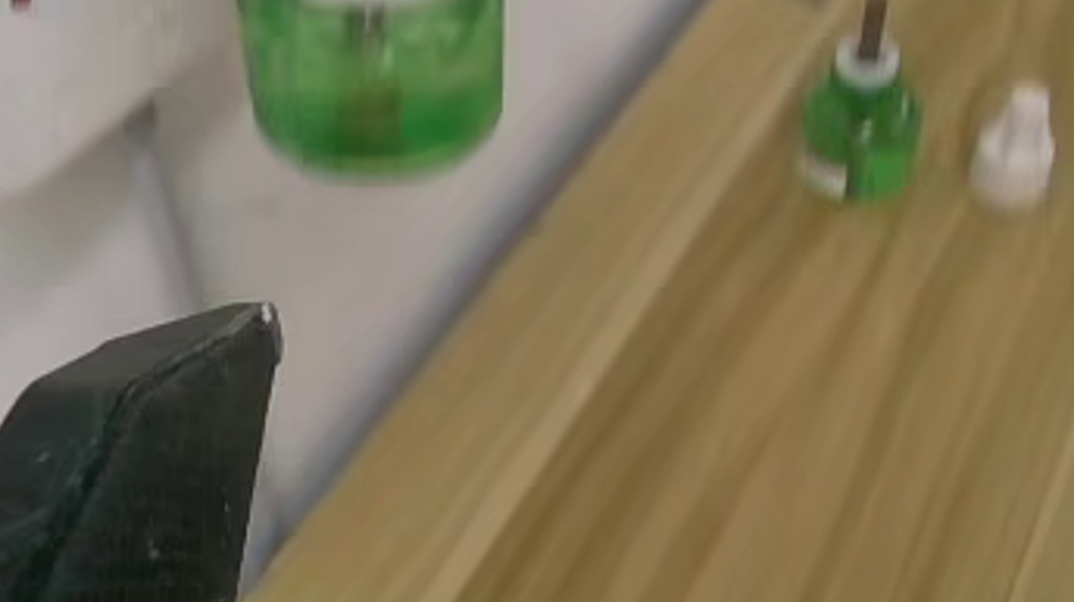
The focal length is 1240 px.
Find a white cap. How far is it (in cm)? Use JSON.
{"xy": [1016, 145], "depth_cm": 43.6}
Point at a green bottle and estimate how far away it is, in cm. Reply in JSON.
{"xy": [363, 88], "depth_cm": 19.0}
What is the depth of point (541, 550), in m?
0.370
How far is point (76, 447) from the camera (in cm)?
7.2
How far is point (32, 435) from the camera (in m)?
0.074
